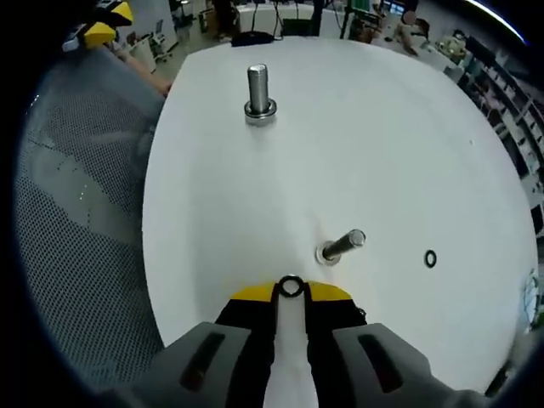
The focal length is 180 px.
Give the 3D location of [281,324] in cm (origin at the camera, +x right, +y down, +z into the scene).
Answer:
(-0.3, 9.3, 11.6)

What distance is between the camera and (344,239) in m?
0.09

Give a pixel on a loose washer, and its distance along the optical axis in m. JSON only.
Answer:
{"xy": [430, 258], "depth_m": 0.136}

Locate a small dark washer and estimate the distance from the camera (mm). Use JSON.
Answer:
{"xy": [291, 286], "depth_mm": 128}

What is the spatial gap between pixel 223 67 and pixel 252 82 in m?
0.21

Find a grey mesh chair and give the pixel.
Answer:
(76,212)

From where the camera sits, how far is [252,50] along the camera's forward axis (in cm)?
30.5

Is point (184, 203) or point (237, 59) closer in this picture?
point (184, 203)

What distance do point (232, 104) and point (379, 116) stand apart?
20.7 cm

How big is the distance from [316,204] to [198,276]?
4.69 inches

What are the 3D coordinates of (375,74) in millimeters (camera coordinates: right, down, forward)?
(195, -280, 278)

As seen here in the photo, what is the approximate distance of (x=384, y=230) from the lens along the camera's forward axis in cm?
14.8

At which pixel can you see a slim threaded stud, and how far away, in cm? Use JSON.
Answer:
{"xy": [342, 246], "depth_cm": 9.5}

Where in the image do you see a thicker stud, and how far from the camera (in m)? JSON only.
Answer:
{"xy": [258, 85], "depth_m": 0.148}

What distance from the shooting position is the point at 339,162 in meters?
0.17

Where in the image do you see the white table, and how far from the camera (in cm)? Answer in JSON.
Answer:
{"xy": [357, 153], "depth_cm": 18.0}

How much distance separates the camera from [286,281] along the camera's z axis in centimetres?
13.0

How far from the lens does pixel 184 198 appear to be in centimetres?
15.4

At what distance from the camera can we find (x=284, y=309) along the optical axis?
121 millimetres

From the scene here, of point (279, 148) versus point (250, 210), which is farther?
point (279, 148)

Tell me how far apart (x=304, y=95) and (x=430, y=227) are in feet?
0.77

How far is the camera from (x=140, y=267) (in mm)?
131

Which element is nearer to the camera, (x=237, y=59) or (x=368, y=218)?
(x=368, y=218)
